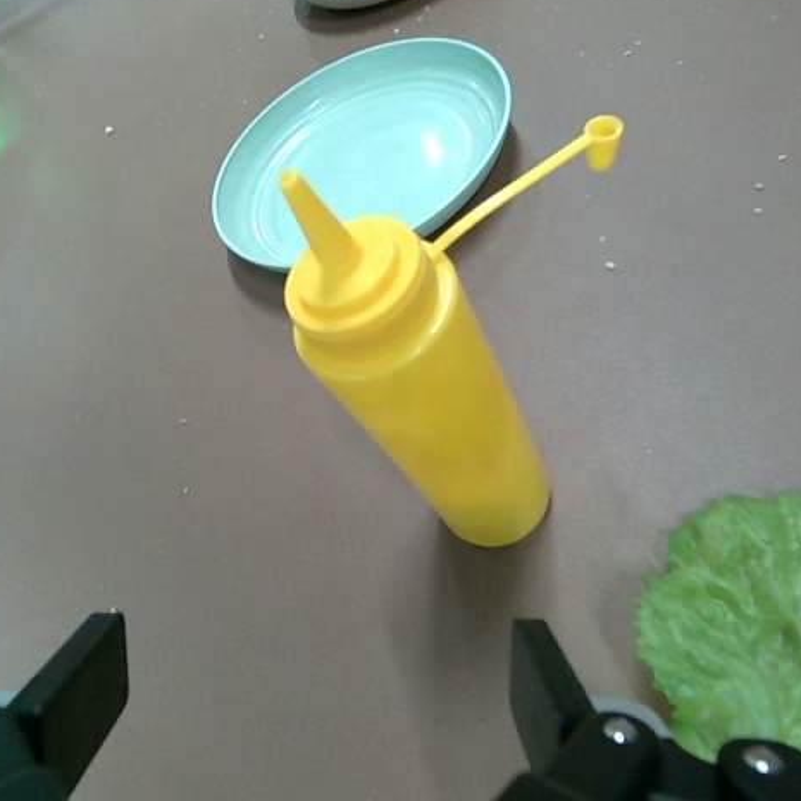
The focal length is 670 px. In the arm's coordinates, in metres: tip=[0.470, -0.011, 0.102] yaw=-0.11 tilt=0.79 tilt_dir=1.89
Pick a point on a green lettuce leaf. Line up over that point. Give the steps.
Green lettuce leaf: pixel (776, 627)
Spot straight below the gripper: (453, 698)
Offset right in the picture ≈ 0.112 m
Offset up in the picture ≈ 0.012 m
Picture right, in the arm's axes = (cos(yaw), sin(yaw)) = (cos(-0.11), sin(-0.11)) = (0.994, -0.110)
Picture up, in the arm's axes = (-sin(yaw), cos(yaw)) = (0.110, 0.994)
Move = offset right × picture right + offset up × picture up = 0.112 × (0.994, -0.110) + 0.012 × (0.110, 0.994) = (0.113, 0.000) m
Goal = tip + move = (0.470, -0.011) + (0.113, 0.000) = (0.583, -0.011) m
Length of the move = √(0.113² + 0.000²) = 0.113 m
Lined up to begin with (within 0.02 m)? 0.113 ≥ 0.02, so no
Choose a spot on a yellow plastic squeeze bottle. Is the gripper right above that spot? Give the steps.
Yellow plastic squeeze bottle: pixel (386, 328)
Spot straight below the gripper: (453, 698)
Offset right in the picture ≈ 0.032 m (as if seen from straight overhead; perspective puts the point's pixel left of the landing spot)
Offset up in the picture ≈ 0.061 m
Picture right, in the arm's axes = (cos(yaw), sin(yaw)) = (cos(-0.11), sin(-0.11)) = (0.994, -0.110)
Picture up, in the arm's axes = (-sin(yaw), cos(yaw)) = (0.110, 0.994)
Move = offset right × picture right + offset up × picture up = 0.032 × (0.994, -0.110) + 0.061 × (0.110, 0.994) = (0.039, 0.057) m
Goal = tip + move = (0.470, -0.011) + (0.039, 0.057) = (0.509, 0.046) m
Length of the move = √(0.039² + 0.057²) = 0.069 m
Lined up (within 0.02 m)? 0.069 ≥ 0.02, so no
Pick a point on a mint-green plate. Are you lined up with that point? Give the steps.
Mint-green plate: pixel (393, 130)
Spot straight below the gripper: (453, 698)
Offset right in the picture ≈ -0.010 m
Offset up in the picture ≈ 0.343 m
Picture right, in the arm's axes = (cos(yaw), sin(yaw)) = (cos(-0.11), sin(-0.11)) = (0.994, -0.110)
Picture up, in the arm's axes = (-sin(yaw), cos(yaw)) = (0.110, 0.994)
Move = offset right × picture right + offset up × picture up = -0.010 × (0.994, -0.110) + 0.343 × (0.110, 0.994) = (0.028, 0.342) m
Goal = tip + move = (0.470, -0.011) + (0.028, 0.342) = (0.498, 0.331) m
Length of the move = √(0.028² + 0.342²) = 0.343 m
Lined up (within 0.02 m)? 0.343 ≥ 0.02, so no
